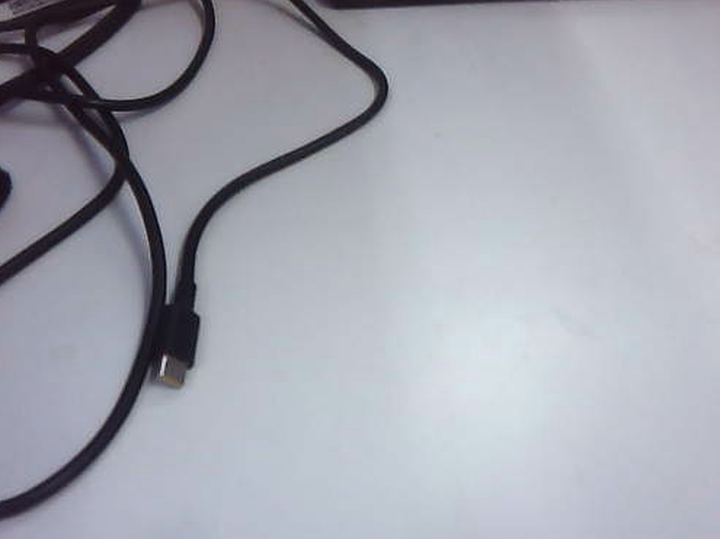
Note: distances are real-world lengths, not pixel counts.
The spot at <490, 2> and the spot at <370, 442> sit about 246 mm from each other.
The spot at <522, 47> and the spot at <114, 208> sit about 197 mm from each other.
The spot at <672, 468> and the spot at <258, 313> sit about 125 mm from each other.
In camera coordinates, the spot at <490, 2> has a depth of 333 mm.
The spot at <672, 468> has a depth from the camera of 176 mm.
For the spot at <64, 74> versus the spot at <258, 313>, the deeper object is the spot at <64, 74>.
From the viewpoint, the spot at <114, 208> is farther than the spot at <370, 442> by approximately 47 mm.
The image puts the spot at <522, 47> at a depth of 309 mm.
